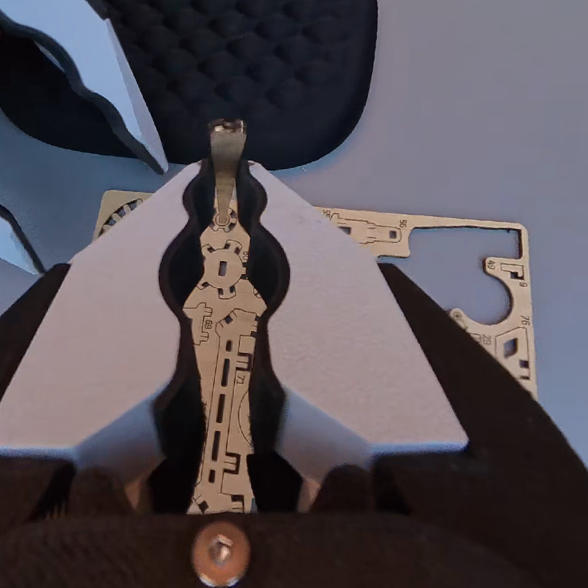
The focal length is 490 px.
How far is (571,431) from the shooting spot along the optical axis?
0.20m

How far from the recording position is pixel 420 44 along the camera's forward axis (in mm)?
225

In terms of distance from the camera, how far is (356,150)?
0.22 meters

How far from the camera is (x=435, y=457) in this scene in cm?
7.1

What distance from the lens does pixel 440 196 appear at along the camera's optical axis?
21.4 centimetres

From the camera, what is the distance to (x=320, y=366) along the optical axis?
0.08 meters

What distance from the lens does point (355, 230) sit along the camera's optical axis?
0.690ft

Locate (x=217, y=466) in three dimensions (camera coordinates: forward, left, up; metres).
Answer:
(0.196, 0.031, -0.062)

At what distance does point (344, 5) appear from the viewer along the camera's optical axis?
0.21 m

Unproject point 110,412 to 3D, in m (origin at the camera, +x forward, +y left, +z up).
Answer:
(0.069, 0.026, -0.016)

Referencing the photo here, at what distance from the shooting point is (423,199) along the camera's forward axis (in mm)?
214
